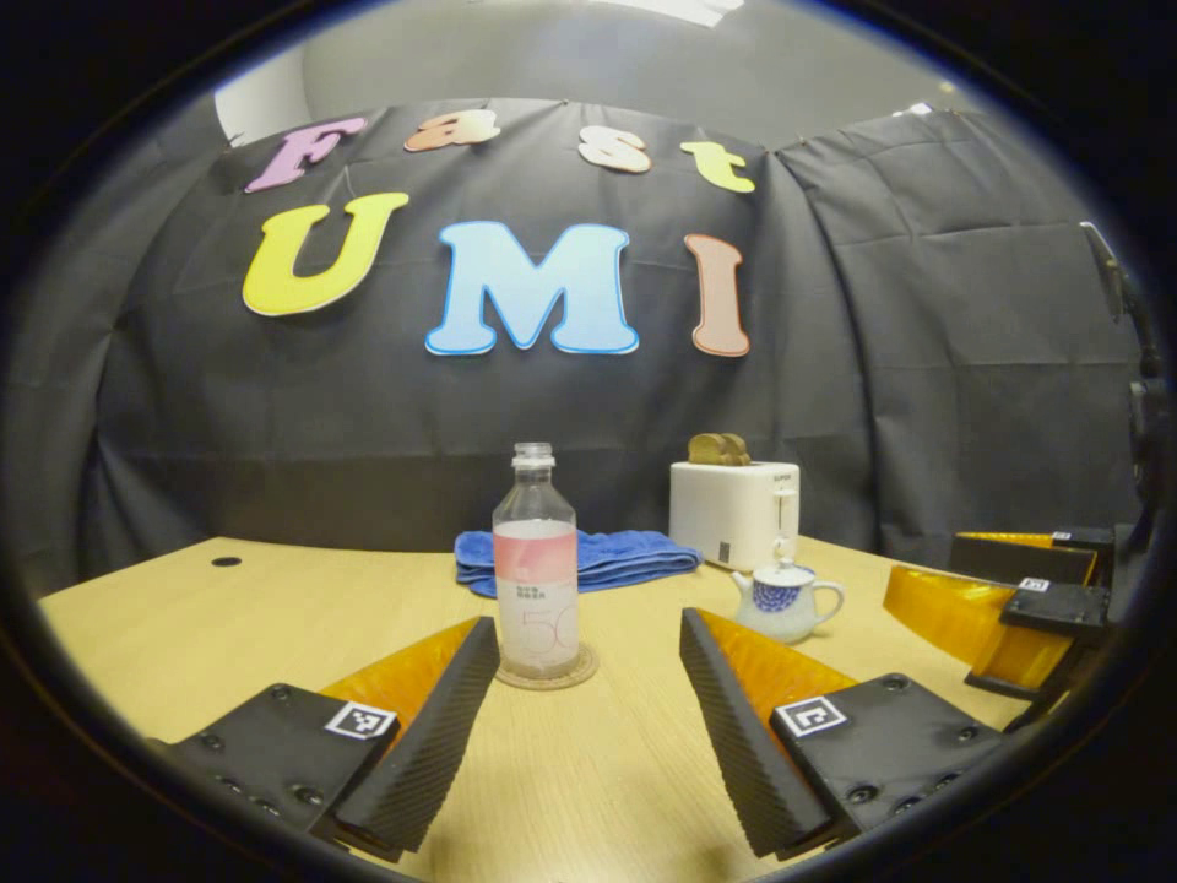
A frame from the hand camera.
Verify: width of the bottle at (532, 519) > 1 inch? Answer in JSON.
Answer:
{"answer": true}
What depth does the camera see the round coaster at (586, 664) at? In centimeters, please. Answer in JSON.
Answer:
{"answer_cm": 26.5}
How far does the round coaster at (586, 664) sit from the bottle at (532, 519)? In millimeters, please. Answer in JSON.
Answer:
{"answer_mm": 152}
